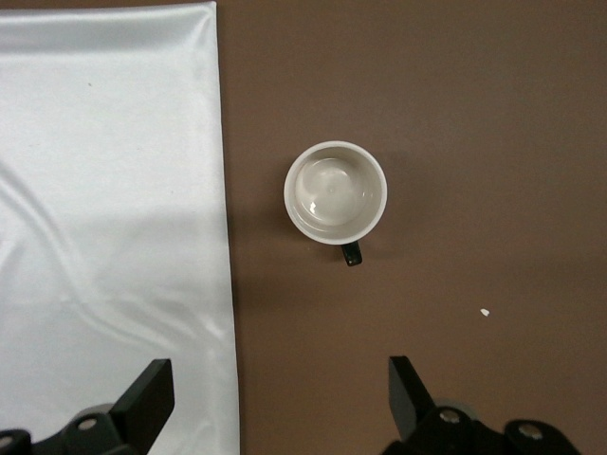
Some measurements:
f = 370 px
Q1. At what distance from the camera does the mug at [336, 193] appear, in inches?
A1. 16.4

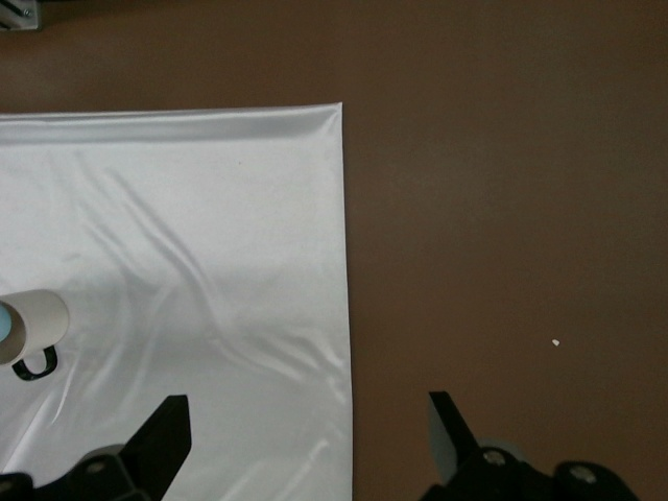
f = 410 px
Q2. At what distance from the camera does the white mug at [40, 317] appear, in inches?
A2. 21.4

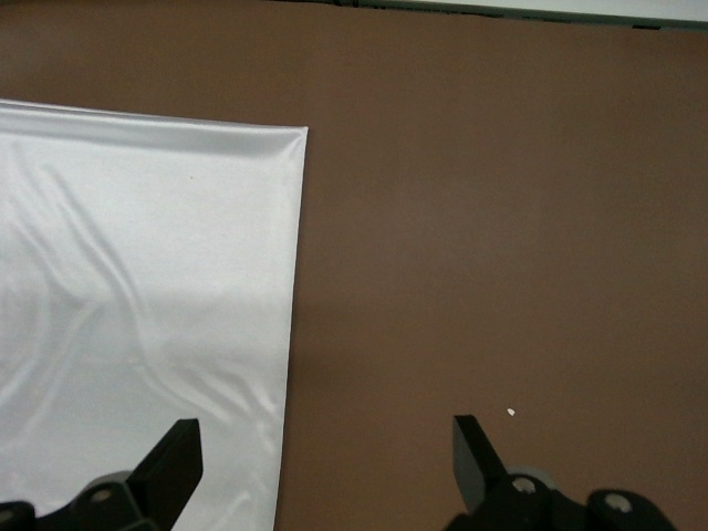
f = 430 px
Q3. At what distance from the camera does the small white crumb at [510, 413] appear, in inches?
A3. 22.4

